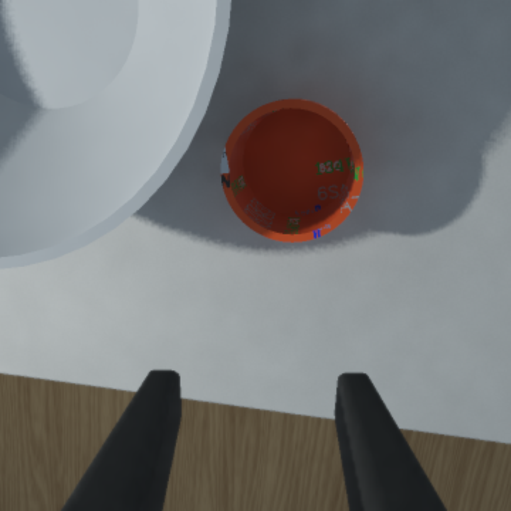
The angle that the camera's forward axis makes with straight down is 20 deg.
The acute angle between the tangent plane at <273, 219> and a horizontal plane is 88 deg.
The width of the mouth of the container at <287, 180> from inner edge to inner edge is 1.8 inches.
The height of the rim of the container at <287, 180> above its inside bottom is 1.1 inches.
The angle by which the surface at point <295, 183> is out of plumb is 90 deg.
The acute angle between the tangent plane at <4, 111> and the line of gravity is 48 deg.
